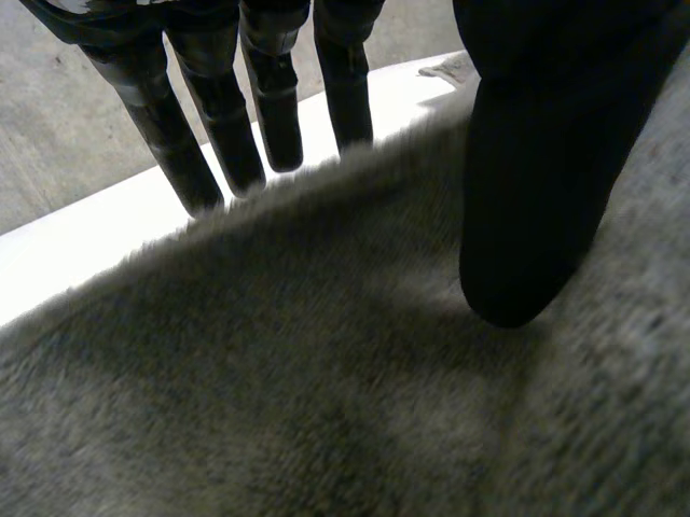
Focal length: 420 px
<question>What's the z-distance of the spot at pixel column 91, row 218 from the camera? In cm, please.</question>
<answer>46.8 centimetres</answer>
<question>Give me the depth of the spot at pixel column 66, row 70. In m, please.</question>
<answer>0.502 metres</answer>
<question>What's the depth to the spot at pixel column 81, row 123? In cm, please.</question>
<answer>52.1 centimetres</answer>
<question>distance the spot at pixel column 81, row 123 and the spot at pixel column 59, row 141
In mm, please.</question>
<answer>35 millimetres</answer>
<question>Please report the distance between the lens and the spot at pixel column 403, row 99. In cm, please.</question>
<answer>67.1 centimetres</answer>
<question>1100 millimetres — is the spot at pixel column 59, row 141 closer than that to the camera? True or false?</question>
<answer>True</answer>
